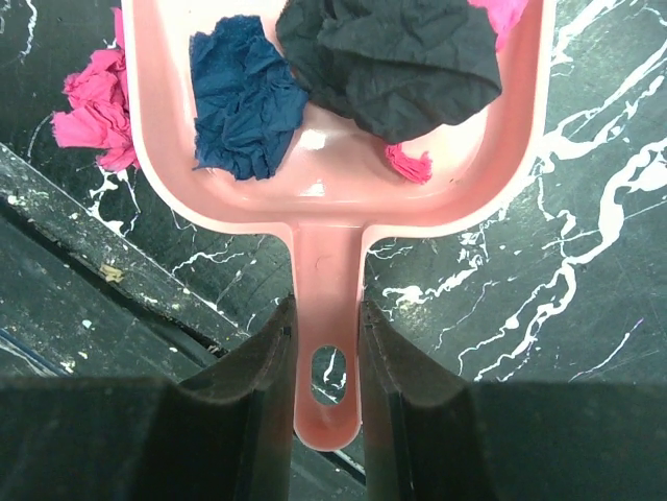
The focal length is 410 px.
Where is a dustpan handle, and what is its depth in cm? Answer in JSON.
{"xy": [327, 253], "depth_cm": 14.3}
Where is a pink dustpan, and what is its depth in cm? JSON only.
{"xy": [335, 198], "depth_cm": 16.4}
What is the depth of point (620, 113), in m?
0.189
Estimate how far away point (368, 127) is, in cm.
12.6
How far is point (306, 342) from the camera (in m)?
0.145
